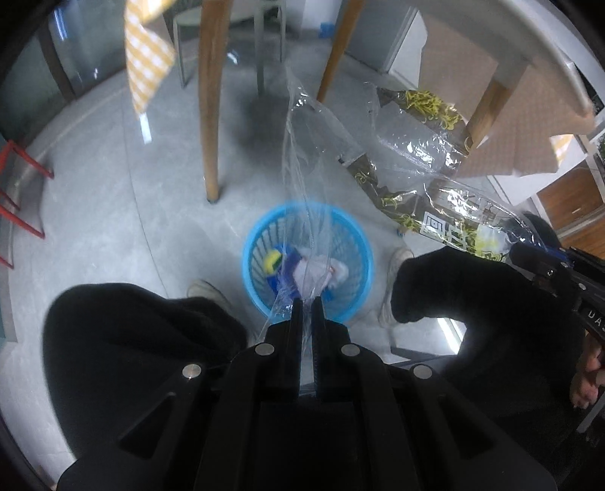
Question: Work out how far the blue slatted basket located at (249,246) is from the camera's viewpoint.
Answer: Somewhere near 43cm.

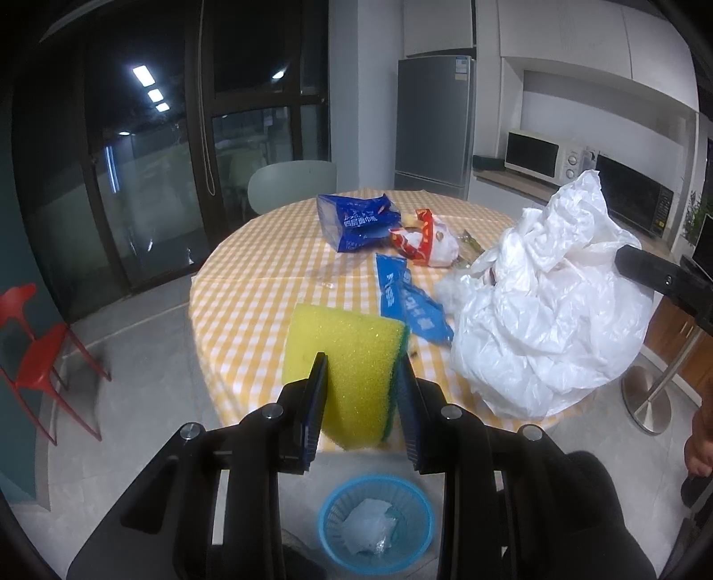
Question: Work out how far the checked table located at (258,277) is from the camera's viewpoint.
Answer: Somewhere near 41cm.

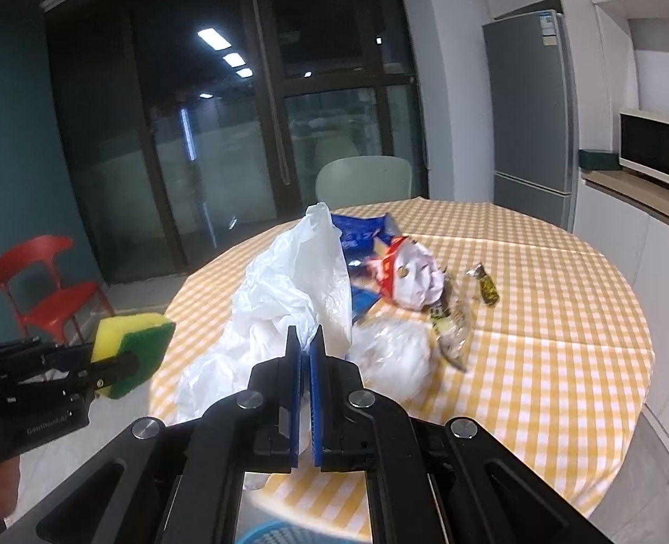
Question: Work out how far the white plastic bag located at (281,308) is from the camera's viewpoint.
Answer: Somewhere near 14cm.

